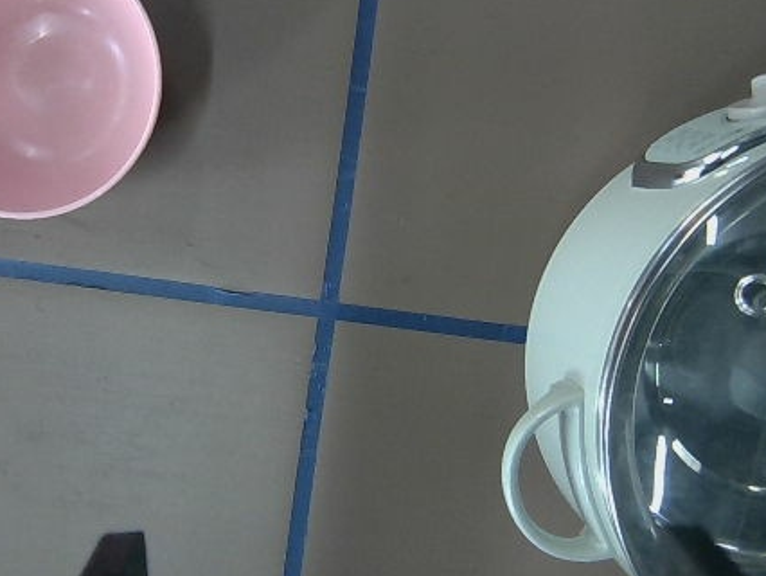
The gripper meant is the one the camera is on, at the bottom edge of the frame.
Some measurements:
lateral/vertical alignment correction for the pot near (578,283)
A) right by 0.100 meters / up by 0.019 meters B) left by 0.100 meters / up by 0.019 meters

A

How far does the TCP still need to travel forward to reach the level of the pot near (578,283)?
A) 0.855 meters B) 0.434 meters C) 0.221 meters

C

